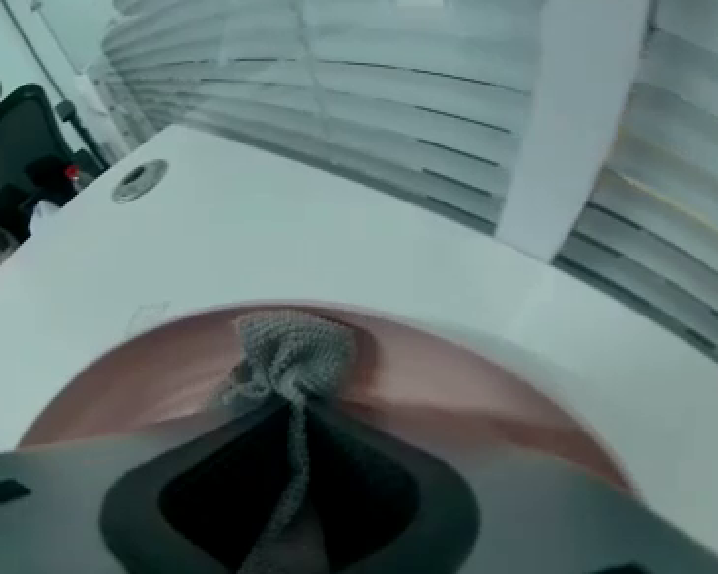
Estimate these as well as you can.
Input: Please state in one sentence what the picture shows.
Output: The picture shows a gripper's view of a grey textured cloth pinched above a pink rounded container on a white table, with blinds in the background.
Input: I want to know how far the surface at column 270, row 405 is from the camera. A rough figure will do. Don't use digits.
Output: ten centimetres
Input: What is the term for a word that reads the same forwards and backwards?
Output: Such a word is called a palindrome.
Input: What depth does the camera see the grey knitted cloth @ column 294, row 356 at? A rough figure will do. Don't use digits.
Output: eleven centimetres
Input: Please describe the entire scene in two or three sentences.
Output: A dark gripper holds a grey knitted cloth over a round pink dish or basin on a white table. Behind the table are horizontal blinds divided by a pale vertical post. A dark office chair is partly visible at the left edge of the photo.
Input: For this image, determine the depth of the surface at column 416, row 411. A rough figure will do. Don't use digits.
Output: twelve centimetres
